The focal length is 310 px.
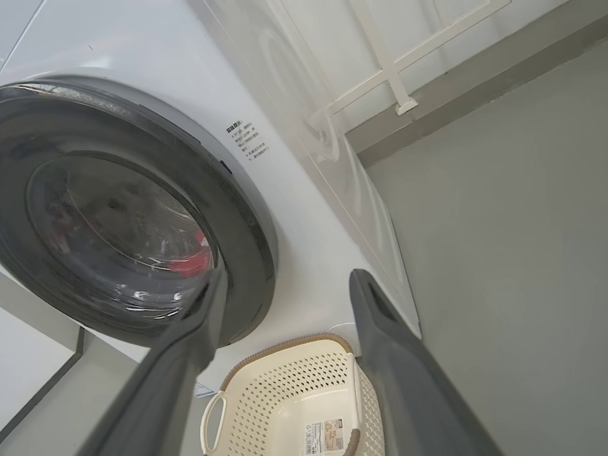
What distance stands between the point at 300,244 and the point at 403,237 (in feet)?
1.576

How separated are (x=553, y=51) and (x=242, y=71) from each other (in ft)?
3.688

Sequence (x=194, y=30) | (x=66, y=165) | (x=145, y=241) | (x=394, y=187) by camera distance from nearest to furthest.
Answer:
(x=194, y=30), (x=66, y=165), (x=145, y=241), (x=394, y=187)

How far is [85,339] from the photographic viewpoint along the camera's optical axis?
5.745ft

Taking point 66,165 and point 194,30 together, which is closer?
point 194,30

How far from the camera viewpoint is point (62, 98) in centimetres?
30.4

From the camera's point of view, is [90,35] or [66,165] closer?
[90,35]

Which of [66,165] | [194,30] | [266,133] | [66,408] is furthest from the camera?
[66,408]

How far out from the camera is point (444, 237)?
77.3 centimetres

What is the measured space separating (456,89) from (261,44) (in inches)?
36.61

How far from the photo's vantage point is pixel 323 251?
1.517ft

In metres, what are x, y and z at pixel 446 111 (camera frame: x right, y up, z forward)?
(0.486, 0.401, 1.142)

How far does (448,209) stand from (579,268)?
0.333 meters

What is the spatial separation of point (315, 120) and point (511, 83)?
85.5 centimetres

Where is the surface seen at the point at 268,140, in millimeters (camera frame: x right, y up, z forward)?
(-43, 102, 371)

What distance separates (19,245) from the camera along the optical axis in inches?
18.24

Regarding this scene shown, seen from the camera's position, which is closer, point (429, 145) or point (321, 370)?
point (321, 370)

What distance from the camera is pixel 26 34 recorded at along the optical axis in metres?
0.313

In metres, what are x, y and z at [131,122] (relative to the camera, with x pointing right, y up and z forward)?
(-0.179, 0.109, 0.314)

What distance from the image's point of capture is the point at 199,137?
0.358 metres

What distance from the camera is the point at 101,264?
56.4 cm

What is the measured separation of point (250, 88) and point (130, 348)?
63.0 cm

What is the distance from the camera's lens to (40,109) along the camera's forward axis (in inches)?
12.35
